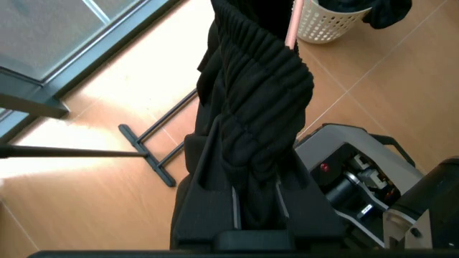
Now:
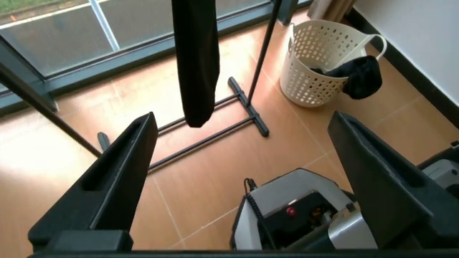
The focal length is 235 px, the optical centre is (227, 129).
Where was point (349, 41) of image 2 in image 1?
out of view
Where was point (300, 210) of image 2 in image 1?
[334, 164]
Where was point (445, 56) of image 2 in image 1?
out of view
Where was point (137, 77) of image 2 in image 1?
[134, 54]
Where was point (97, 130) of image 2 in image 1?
[116, 123]
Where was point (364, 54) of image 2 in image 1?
out of view
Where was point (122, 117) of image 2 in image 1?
[135, 102]
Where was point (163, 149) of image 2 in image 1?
[185, 125]
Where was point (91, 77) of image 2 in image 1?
[87, 67]
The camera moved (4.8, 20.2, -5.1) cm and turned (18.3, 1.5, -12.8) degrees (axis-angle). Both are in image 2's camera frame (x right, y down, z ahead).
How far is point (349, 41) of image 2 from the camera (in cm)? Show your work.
Same point in image 1: out of view, so can't triangulate
Estimated depth ~ 125.4 cm
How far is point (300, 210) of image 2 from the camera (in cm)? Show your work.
Same point in image 1: (334, 164)
Lens distortion: small
Without the rotation = (334, 164) rotated by (-18.3, -1.5, 12.8) degrees = (319, 272)
Parallax in y = 272 - 210 = 62 px
Pixels from centre = 272 - 129 = 143 px
Depth = (focal length * move down - pixels from centre * move ahead) / parallax = (235 * 20.2 - 143 * (-5.1)) / 62 = (4747 - (-729.3)) / 62 = 5476.3 / 62 = 88.3 cm
